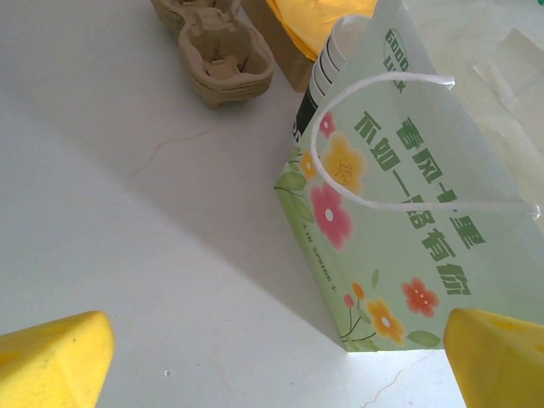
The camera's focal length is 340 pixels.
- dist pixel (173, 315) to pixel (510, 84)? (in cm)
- 34.8 cm.
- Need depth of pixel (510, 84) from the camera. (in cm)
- 24.9 cm.
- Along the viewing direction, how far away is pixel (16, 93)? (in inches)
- 14.6 in.
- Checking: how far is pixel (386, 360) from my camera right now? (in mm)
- 367 mm.
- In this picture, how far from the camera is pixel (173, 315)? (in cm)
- 32.5 cm.
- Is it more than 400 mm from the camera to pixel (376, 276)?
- No.
